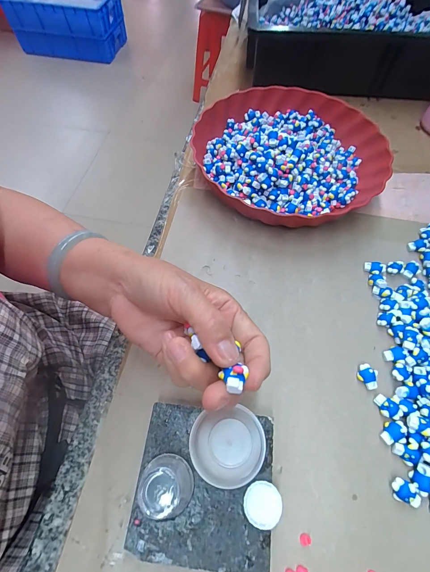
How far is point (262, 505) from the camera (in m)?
0.200
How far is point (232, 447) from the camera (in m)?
0.184
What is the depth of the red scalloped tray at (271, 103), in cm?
38.1
